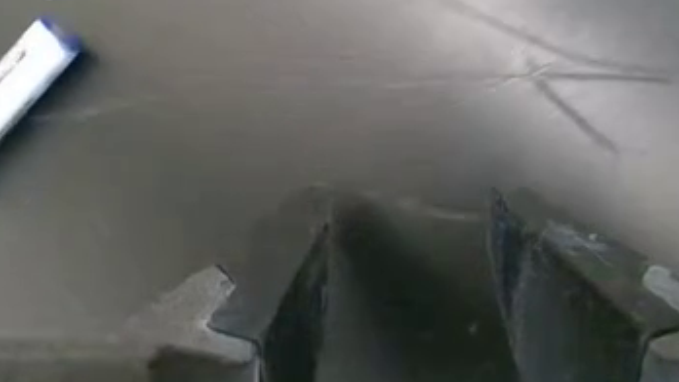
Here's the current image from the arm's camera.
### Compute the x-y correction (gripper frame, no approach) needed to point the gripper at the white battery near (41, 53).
2.8 inches left and 0.8 inches up

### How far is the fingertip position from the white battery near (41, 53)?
3.1 inches

